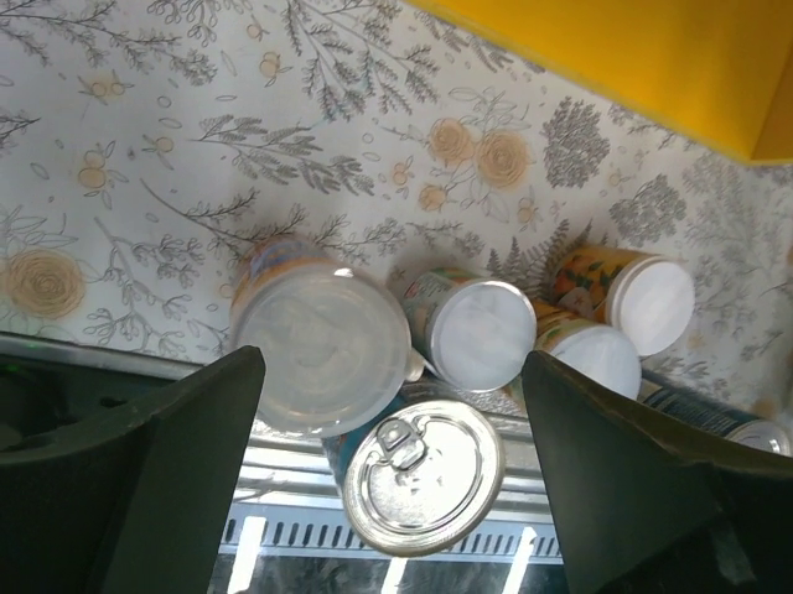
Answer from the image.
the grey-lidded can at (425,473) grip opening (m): 0.083
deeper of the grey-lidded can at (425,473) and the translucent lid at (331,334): grey-lidded can
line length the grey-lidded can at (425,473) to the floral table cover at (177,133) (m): 0.229
